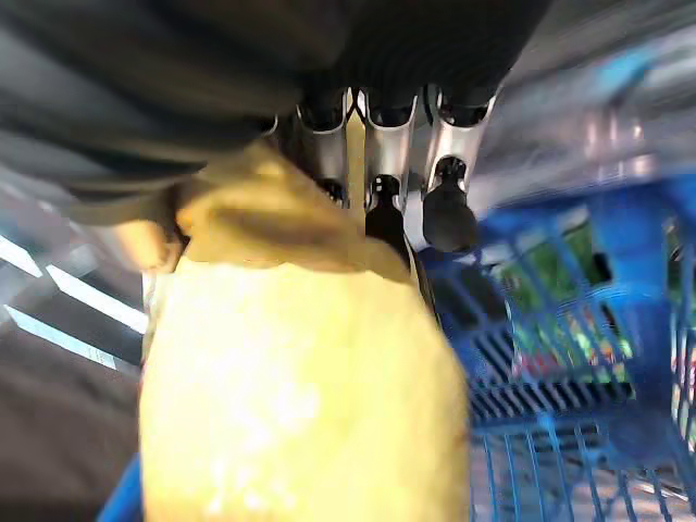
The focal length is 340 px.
How far into the scene is the point at [238, 114], counting from the camera?

6.5 centimetres

In this picture, how far from the camera is the point at [236, 320]?

8.0 centimetres

Checking: how far is the point at [464, 464] from my camera right now?

8.5 centimetres

How far into the scene is the point at [372, 297], counting from the camera?

8.2 centimetres

Compute the depth of the point at [286, 196] in camera coordinates.

8.7 centimetres

What's the distance from my viewpoint to the point at [271, 483]?

7.1 centimetres

Estimate depth: the point at [365, 431].

7.5 centimetres

